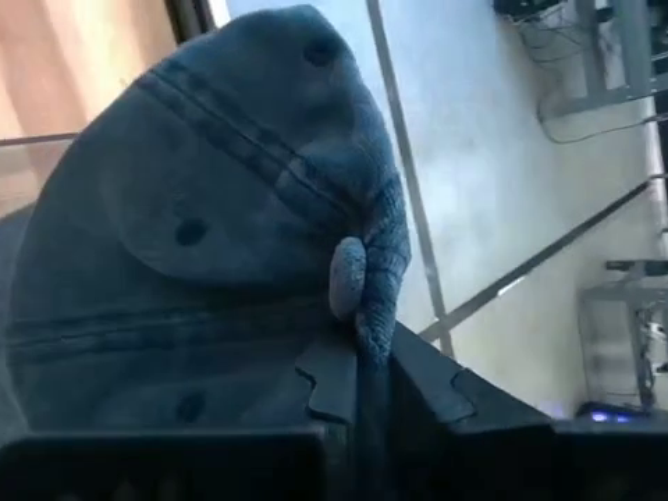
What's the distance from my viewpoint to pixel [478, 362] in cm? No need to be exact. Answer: 230
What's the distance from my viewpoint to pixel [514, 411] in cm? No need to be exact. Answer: 6
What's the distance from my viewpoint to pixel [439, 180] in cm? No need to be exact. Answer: 207
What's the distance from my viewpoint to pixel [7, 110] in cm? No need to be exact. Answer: 22
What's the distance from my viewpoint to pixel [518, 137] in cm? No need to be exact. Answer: 260
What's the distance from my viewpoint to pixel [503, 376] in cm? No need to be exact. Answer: 248
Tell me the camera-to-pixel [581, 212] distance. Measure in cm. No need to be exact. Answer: 324
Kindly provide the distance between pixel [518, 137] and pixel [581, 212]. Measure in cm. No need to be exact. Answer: 102
